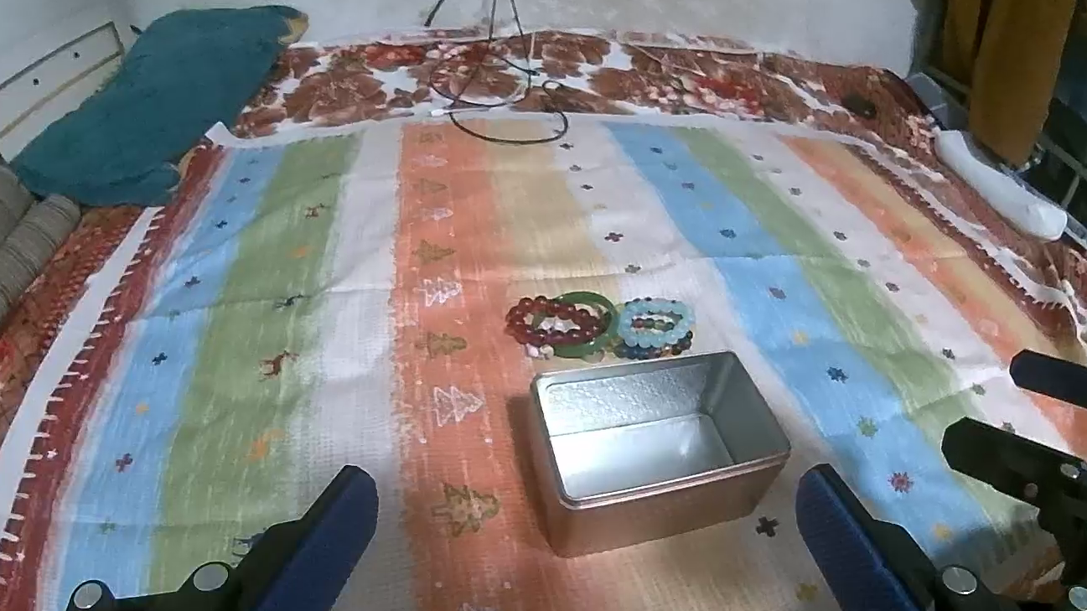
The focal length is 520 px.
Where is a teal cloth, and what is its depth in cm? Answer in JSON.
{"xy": [194, 68], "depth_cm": 60.5}
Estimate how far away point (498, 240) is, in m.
0.516
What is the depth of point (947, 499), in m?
0.324
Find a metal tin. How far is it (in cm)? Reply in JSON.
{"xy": [641, 450], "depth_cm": 34.7}
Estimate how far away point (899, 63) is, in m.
1.169
